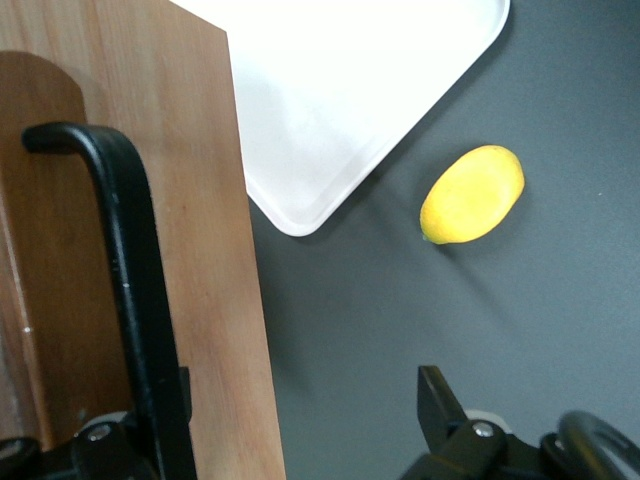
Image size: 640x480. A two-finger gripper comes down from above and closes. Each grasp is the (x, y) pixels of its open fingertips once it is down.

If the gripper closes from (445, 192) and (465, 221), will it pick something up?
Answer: No

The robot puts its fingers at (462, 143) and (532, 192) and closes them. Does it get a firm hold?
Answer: Yes

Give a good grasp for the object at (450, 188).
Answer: [[435, 165], [507, 230]]

